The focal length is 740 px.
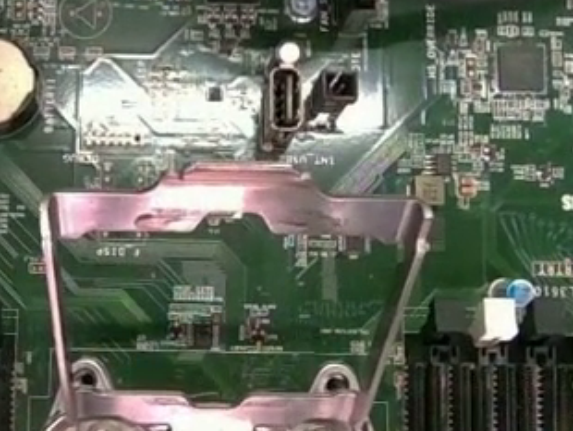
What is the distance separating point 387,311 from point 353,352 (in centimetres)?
1.2

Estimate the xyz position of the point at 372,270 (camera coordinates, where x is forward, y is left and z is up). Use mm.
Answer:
(171, -19, -13)

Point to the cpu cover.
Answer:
(230, 206)

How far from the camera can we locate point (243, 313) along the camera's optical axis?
0.539 feet

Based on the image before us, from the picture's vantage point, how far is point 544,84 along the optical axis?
18.7 centimetres

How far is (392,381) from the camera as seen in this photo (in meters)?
0.17

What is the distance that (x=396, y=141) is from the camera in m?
0.18

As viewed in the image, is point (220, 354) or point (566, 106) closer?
point (220, 354)

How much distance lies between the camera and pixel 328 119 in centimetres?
17.6

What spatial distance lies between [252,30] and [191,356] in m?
0.08

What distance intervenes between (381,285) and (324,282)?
1.3 cm

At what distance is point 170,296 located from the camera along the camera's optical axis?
16.2 cm

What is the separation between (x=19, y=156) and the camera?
0.531 ft

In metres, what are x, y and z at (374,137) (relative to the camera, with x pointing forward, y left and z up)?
(0.177, -0.020, 0.017)

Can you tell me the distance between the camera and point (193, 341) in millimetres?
161

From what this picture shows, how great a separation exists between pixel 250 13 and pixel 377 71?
3.3 cm
